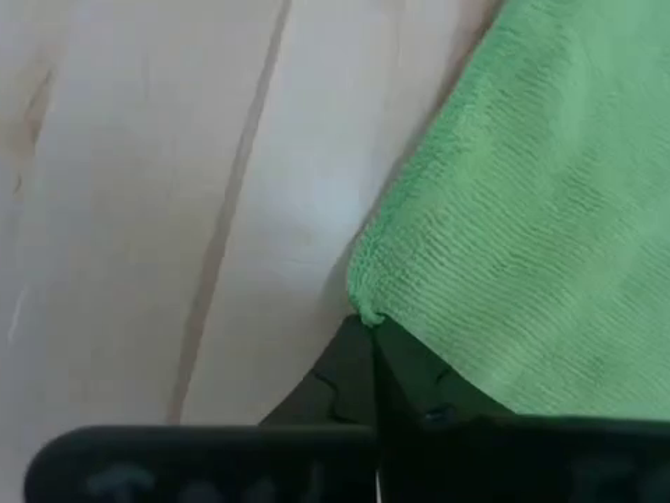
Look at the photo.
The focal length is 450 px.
Do you think the surface at (168, 376) or the surface at (440, 91) is closer to the camera?
Answer: surface at (168, 376)
Along the viewing direction, how far away is the surface at (353, 253)? Use meters. Digits only.
Answer: 0.113
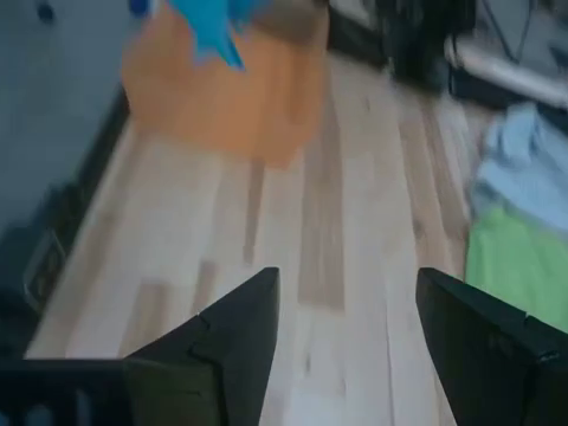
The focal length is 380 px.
Do you think the surface at (531, 34) or the surface at (117, 250) is closer to the camera?
Answer: surface at (117, 250)
Along the viewing direction, how far away is the surface at (70, 96)? Use meters. Digits only.
Answer: 1.451
